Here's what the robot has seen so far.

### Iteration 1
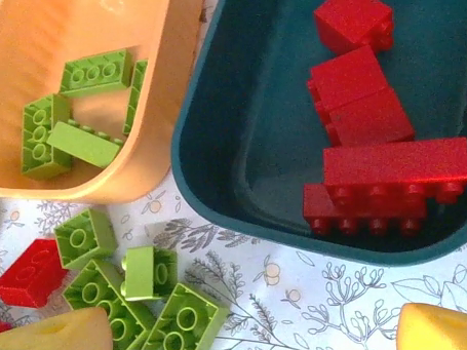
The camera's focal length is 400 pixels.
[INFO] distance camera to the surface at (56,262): 29.2 centimeters
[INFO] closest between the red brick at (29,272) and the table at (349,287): The table
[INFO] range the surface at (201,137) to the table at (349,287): 12.4 centimeters

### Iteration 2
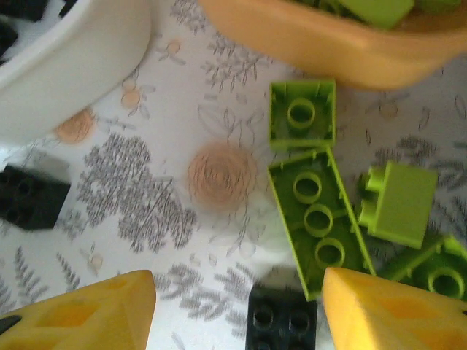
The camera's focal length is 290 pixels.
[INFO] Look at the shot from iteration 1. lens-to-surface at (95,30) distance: 37.1 centimeters
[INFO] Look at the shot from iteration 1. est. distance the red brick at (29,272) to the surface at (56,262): 1.9 centimeters
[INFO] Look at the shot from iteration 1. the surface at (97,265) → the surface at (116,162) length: 7.9 centimeters
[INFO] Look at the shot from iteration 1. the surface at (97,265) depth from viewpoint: 27.0 centimeters
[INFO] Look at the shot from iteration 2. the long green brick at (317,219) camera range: 13.4 centimeters
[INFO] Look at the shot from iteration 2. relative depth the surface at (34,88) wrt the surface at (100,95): -4.3 centimeters
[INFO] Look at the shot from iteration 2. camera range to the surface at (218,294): 15.6 centimeters
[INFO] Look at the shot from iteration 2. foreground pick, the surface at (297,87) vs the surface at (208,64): The surface at (297,87)
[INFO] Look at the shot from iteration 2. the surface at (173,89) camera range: 17.5 centimeters
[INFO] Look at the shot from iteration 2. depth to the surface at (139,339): 8.0 centimeters
